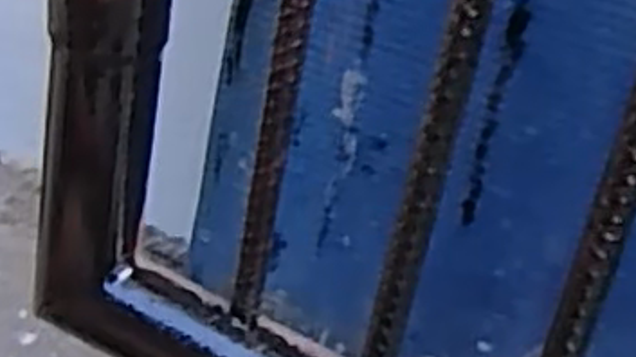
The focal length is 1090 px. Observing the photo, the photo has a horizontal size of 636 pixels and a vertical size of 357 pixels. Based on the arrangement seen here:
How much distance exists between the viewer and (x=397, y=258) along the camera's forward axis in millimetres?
411

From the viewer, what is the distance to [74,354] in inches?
25.48

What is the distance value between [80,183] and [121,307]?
0.193 feet

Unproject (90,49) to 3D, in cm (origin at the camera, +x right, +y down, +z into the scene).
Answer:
(-8.7, -4.9, 41.1)

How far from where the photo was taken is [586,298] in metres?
0.380

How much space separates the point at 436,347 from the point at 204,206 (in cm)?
13.6

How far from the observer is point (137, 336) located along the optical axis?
0.475 m

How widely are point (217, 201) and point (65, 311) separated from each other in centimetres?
11.5

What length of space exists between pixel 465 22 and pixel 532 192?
0.519ft

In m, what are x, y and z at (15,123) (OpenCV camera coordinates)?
(-0.202, -0.036, 0.714)

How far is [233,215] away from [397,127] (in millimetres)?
111

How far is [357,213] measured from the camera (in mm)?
535

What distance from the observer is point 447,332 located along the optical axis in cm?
54.9

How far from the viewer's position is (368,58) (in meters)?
0.497

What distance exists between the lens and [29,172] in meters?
0.724

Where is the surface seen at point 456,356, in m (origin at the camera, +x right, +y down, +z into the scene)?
(0.066, 0.085, 0.550)

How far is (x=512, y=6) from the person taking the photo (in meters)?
0.460

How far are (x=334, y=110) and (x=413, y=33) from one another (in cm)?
5.7
